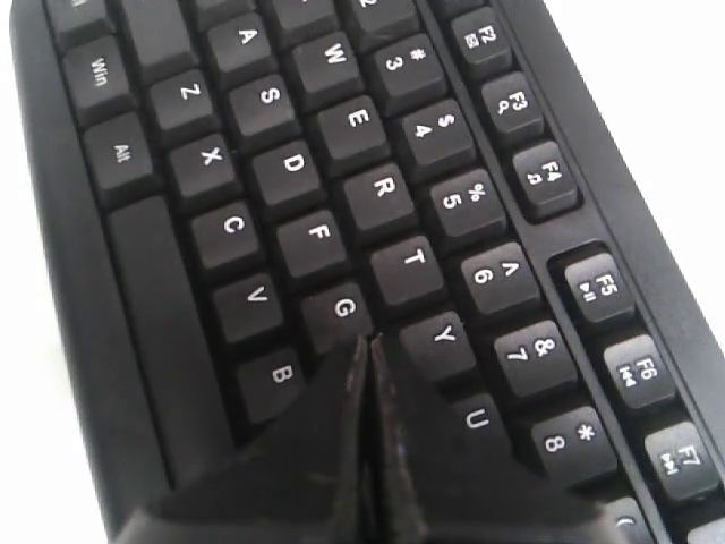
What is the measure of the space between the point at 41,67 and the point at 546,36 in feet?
0.443

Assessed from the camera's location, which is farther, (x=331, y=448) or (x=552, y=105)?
(x=552, y=105)

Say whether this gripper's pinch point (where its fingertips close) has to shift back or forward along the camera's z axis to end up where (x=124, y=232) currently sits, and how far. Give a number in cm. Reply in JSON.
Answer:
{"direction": "forward", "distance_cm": 2.0}

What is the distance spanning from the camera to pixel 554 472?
11.7 cm

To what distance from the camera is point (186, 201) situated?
139 millimetres

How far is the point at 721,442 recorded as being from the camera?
0.117m

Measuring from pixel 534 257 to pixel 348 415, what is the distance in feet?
0.220

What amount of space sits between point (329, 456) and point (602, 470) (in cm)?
7.4

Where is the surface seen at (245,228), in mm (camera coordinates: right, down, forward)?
(-28, -5, 136)

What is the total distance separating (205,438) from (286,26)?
0.103 metres

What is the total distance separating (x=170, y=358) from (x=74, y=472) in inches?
1.72

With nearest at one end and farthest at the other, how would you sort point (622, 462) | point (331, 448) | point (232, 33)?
point (331, 448), point (622, 462), point (232, 33)

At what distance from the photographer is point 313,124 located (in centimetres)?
14.0

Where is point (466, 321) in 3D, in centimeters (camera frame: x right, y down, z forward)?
(2.4, 1.6, 12.8)

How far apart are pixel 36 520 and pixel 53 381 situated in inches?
1.35

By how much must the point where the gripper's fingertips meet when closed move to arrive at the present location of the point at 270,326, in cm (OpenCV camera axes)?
(-2.3, -1.6, 1.0)

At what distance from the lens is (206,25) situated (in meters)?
0.149

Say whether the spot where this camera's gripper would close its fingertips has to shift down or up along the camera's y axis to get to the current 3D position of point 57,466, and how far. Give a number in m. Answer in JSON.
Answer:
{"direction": "down", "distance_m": 0.022}

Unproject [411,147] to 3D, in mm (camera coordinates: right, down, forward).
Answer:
(12, -25, 135)

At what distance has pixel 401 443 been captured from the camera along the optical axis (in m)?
0.073

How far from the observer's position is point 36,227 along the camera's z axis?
15.9 centimetres

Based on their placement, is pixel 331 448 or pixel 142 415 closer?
pixel 331 448

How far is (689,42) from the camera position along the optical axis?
0.156m

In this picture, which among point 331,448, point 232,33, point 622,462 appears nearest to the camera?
point 331,448

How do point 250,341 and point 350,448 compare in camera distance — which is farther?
point 250,341

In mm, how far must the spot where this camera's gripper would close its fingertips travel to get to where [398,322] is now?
20

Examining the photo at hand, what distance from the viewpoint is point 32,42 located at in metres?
0.157
